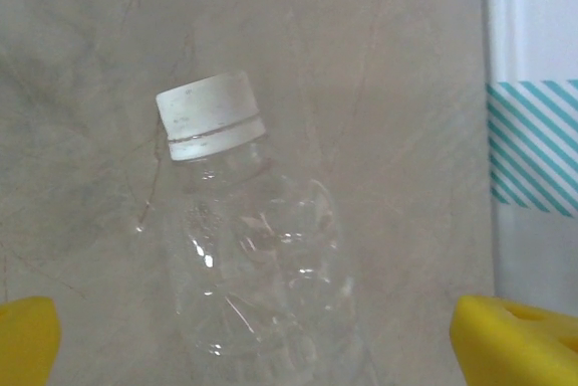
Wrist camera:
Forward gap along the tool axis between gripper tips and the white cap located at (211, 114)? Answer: Around 3.9 centimeters
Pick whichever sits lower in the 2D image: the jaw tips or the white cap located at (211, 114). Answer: The jaw tips
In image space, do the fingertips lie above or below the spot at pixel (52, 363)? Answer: Above
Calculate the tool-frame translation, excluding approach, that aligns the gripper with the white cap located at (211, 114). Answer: 1.2 centimeters left; 3.7 centimeters up
